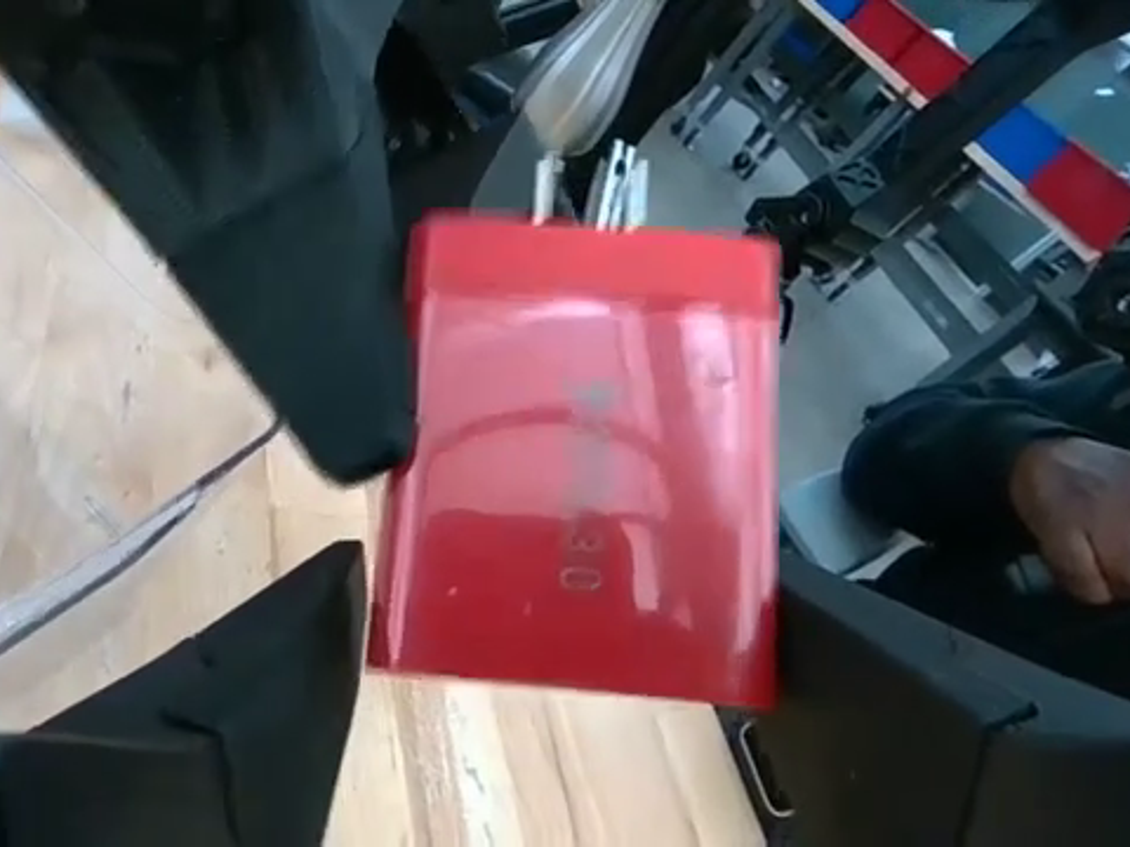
Before I do anything, I need to know how wide the red block at pixel (582, 459) is.
A: 1.1 inches
B: 0.8 inches
C: 1.7 inches
D: 2.5 inches
Answer: C
what is distance of the red block at pixel (582, 459) to the camera
A: 6.5 inches
B: 3.7 inches
C: 2.1 inches
Answer: B
If I'm looking through this camera, how far away is the wooden table at pixel (507, 789)?
A: 82.9 inches
B: 11.6 inches
C: 43.0 inches
D: 22.3 inches
Answer: B
What's the 3D distance the red block at pixel (582, 459) to the wooden table at pixel (507, 789)?
A: 13.5 inches
B: 9.5 inches
C: 4.8 inches
D: 6.8 inches
Answer: B
